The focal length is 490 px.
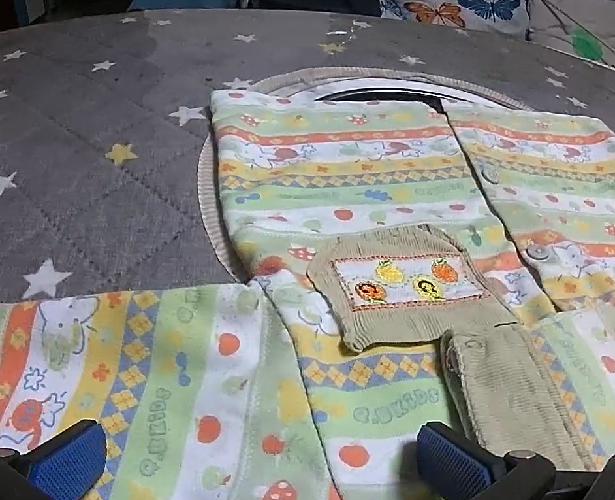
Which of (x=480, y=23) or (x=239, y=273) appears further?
(x=480, y=23)

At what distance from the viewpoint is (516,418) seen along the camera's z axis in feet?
0.489

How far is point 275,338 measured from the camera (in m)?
0.170

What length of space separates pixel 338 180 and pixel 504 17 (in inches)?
70.79

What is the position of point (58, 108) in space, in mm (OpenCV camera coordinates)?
(-183, -111, 321)

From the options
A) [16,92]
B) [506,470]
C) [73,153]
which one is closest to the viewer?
[506,470]

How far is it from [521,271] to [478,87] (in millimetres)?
241

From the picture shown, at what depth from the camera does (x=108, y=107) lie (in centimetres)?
32.1

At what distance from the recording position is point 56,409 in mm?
147

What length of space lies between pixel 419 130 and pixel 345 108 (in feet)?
0.177

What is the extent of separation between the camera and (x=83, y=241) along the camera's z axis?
0.709 feet

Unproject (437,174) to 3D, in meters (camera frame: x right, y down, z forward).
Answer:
(0.079, -0.047, 0.287)

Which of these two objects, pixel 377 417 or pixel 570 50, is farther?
pixel 570 50

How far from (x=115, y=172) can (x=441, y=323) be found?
193mm

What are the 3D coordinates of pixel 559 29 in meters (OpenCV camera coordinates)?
(1.037, -0.922, 1.646)

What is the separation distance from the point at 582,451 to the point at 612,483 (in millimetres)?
75

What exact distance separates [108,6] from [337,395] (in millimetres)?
3360

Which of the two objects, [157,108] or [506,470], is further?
[157,108]

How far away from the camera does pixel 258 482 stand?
13.5 centimetres

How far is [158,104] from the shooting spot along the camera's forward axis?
12.77 inches

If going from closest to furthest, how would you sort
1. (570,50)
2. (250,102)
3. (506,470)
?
(506,470)
(250,102)
(570,50)

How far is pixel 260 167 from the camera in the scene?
0.271 m

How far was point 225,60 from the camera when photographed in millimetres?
396
